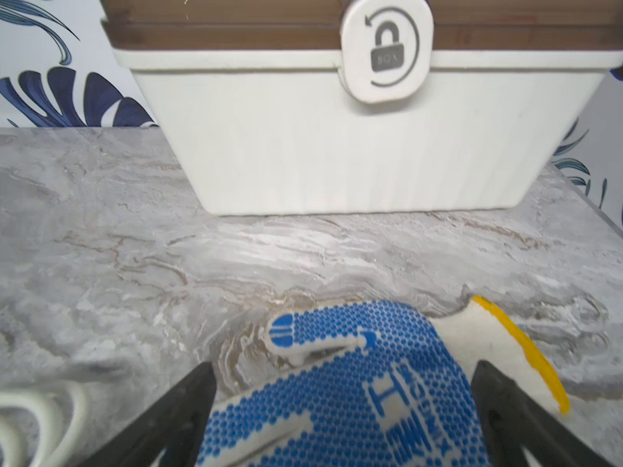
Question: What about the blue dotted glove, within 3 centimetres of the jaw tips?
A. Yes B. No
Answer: B

